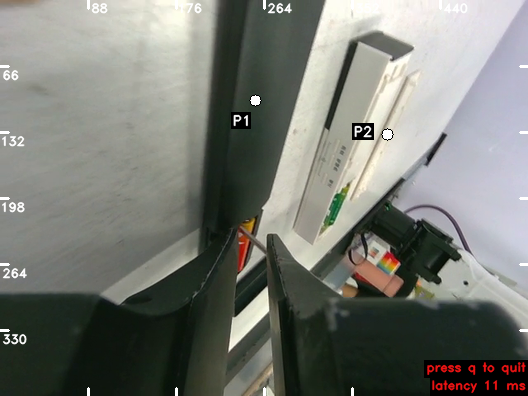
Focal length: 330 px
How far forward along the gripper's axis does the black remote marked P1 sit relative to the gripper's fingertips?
12 millimetres.
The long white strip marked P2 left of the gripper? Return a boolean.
False
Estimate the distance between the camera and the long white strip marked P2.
316 millimetres.
